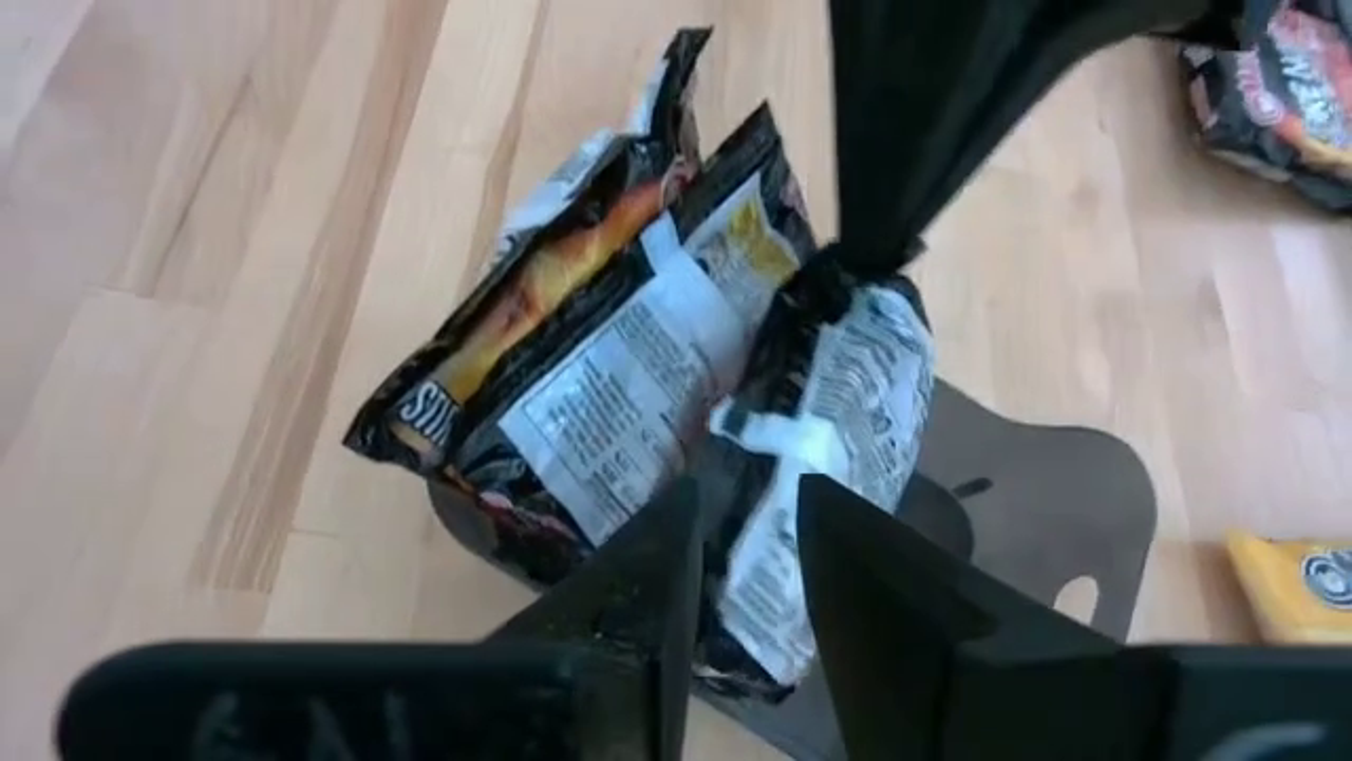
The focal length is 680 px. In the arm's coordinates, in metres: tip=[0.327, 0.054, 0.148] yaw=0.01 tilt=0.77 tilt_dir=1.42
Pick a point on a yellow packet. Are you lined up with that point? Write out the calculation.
Yellow packet: at (1293, 571)
Where the gripper would land, going straight down: (643, 596)
Gap right in the picture ~ 0.273 m
Gap up in the picture ~ 0.011 m
Picture right, in the arm's axes = (cos(yaw), sin(yaw)) = (cos(0.01), sin(0.01)) = (1.000, 0.010)
Picture up, in the arm's axes = (-sin(yaw), cos(yaw)) = (-0.010, 1.000)
Move = gap right * picture right + gap up * picture up = 0.273 * (1.000, 0.010) + 0.011 * (-0.010, 1.000) = (0.273, 0.014) m
Goal = tip + move = (0.327, 0.054) + (0.273, 0.014) = (0.600, 0.068) m
Distance to move = sqrt(0.273**2 + 0.014**2) = 0.273 m
Lined up (within 0.02 m)? 0.273 >= 0.02, so no
